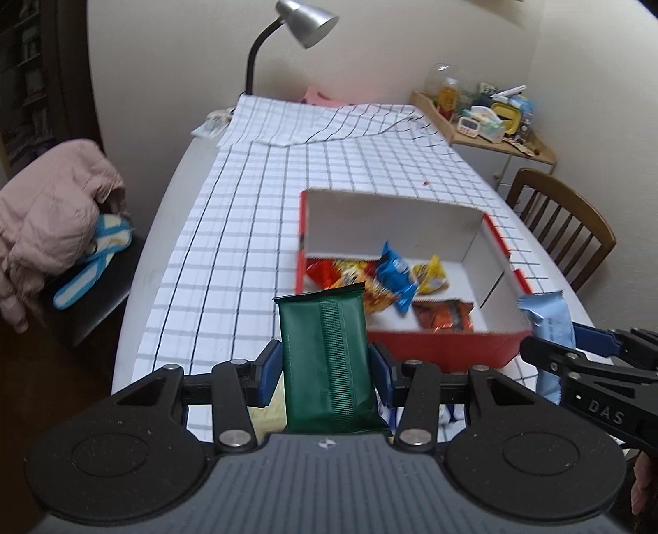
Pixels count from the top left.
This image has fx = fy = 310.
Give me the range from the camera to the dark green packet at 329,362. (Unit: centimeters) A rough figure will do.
I'd estimate 15 cm.
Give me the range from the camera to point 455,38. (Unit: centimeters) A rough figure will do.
I'd estimate 88 cm.
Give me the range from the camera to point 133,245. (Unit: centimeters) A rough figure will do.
I'd estimate 86 cm.
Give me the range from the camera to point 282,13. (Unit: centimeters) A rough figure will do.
I'd estimate 62 cm.
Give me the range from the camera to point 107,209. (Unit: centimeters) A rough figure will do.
I'd estimate 90 cm.
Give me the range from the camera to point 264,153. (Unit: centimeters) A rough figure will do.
I'd estimate 70 cm.
